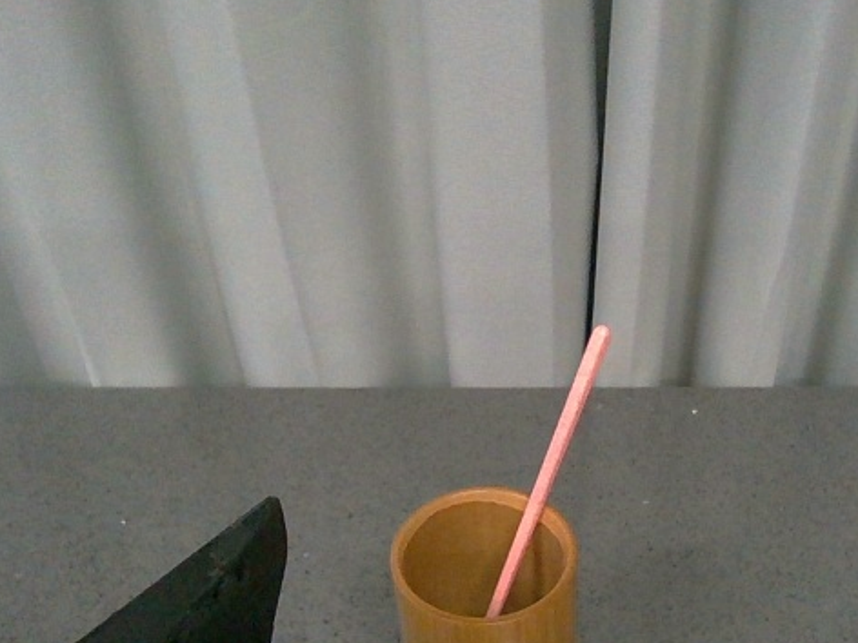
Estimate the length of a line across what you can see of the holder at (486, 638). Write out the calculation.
Actual span ≈ 7.3 cm
Opposite edges: (402, 635), (573, 635)
Span in the image = 573 - 402 = 171 px
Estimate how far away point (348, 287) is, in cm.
62.9
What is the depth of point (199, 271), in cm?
65.8
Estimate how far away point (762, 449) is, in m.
0.58
